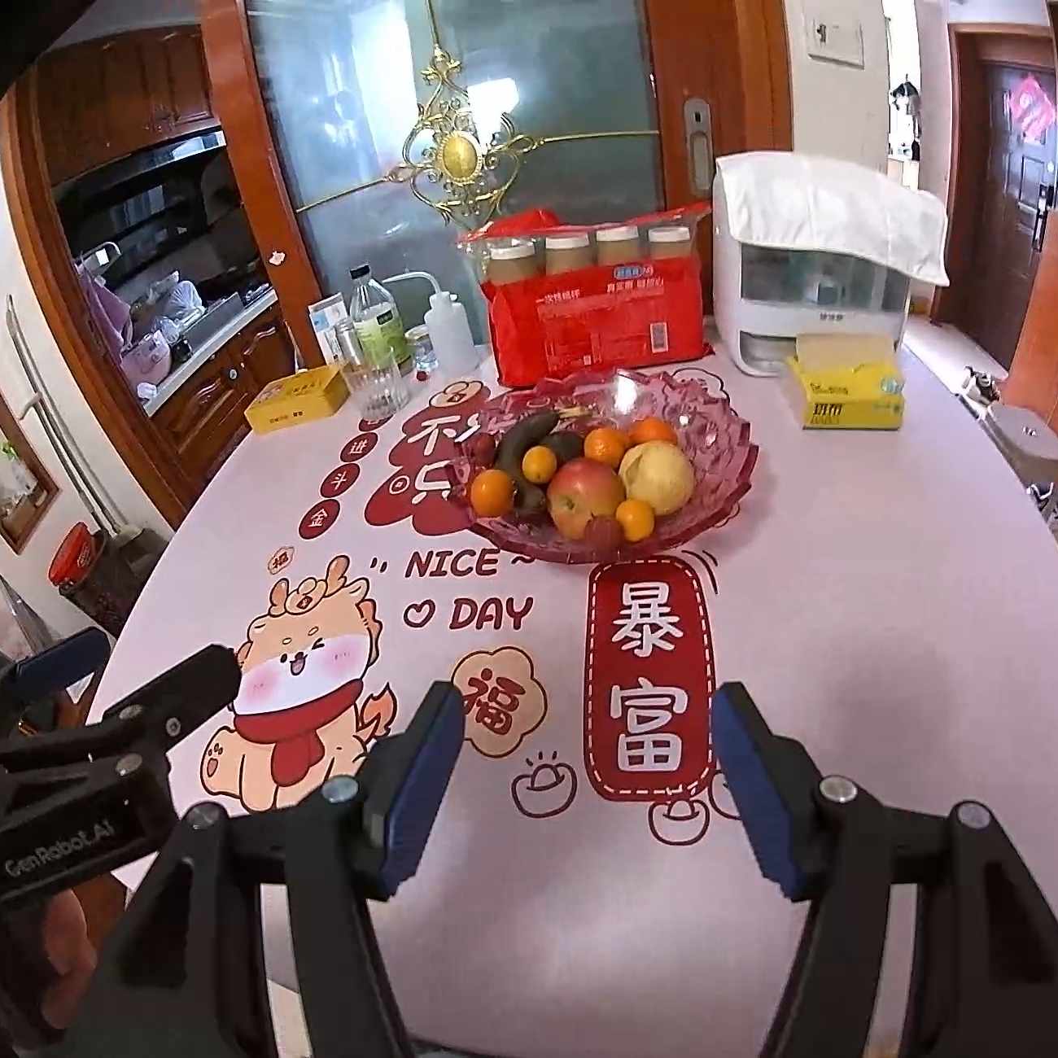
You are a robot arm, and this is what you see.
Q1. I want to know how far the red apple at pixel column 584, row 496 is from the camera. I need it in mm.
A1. 406

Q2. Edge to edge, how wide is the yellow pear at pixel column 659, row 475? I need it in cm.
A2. 6.2

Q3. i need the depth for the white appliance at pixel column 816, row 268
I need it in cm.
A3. 47.2

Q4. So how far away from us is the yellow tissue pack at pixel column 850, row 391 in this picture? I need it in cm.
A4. 47.9

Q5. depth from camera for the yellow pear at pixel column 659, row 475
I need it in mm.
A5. 399

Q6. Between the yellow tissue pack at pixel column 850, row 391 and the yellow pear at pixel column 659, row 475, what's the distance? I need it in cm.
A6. 27.6

